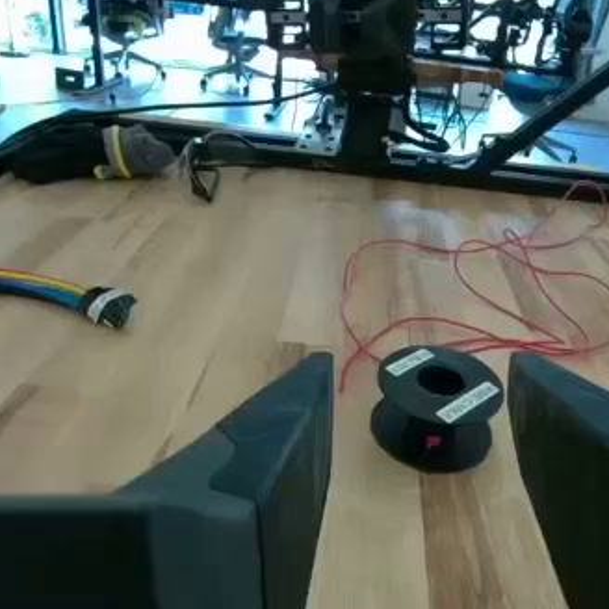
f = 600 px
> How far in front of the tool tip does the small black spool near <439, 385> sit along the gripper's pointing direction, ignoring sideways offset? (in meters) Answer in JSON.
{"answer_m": 0.197}
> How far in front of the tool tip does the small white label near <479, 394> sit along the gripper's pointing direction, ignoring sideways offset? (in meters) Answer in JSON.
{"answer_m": 0.182}
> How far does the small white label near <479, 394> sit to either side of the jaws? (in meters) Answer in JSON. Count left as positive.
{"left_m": -0.044}
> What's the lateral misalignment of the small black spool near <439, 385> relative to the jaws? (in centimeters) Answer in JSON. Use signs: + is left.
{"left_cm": -2.4}
